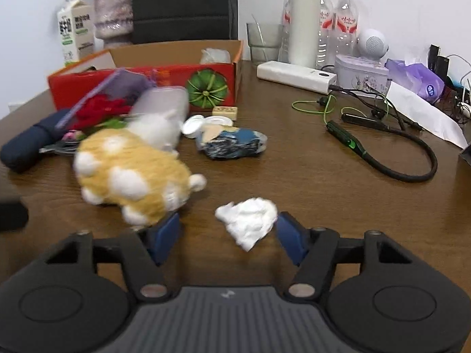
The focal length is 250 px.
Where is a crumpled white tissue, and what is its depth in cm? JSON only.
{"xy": [248, 223], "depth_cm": 17.0}
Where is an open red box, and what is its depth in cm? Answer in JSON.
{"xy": [174, 76], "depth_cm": 33.1}
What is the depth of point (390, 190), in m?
0.217
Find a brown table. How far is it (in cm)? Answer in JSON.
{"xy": [330, 201], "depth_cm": 21.0}
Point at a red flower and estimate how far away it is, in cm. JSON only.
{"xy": [102, 112], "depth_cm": 19.9}
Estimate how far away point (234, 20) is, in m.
0.549
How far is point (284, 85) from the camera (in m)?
0.468
